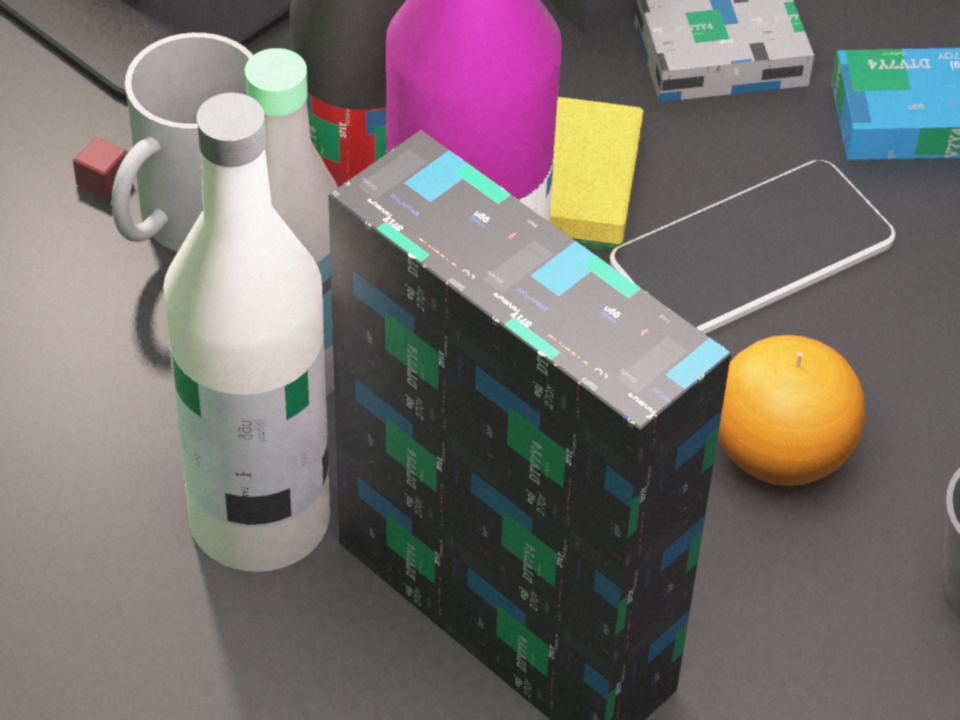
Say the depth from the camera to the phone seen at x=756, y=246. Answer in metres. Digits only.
1.47

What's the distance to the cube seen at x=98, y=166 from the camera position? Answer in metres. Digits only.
1.47

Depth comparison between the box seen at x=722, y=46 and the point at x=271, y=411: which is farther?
box seen at x=722, y=46

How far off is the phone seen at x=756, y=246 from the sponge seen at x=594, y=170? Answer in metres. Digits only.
0.11

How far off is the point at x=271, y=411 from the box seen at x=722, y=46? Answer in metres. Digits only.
0.47

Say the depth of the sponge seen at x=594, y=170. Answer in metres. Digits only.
1.48

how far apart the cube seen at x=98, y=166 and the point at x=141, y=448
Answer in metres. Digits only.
0.20

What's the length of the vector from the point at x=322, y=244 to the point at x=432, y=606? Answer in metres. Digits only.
0.20

